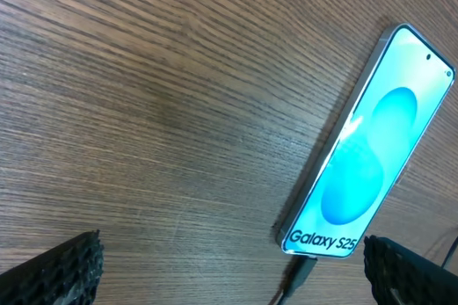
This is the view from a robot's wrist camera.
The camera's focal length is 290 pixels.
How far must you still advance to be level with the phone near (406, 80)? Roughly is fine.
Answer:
9 centimeters
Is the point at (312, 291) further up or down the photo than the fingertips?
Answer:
down
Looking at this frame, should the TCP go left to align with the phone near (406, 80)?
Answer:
no
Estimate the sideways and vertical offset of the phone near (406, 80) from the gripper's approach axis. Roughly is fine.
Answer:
right: 10 centimeters / up: 4 centimeters
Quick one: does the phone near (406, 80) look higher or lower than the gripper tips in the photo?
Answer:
higher
